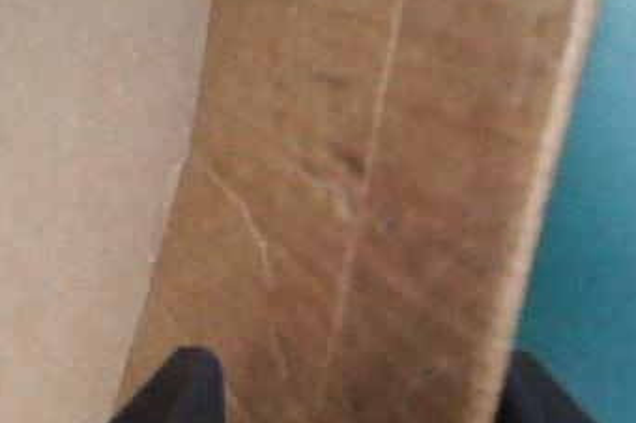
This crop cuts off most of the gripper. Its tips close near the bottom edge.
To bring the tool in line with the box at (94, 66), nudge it left.
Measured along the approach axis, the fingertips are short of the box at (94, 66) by 11.0 cm.
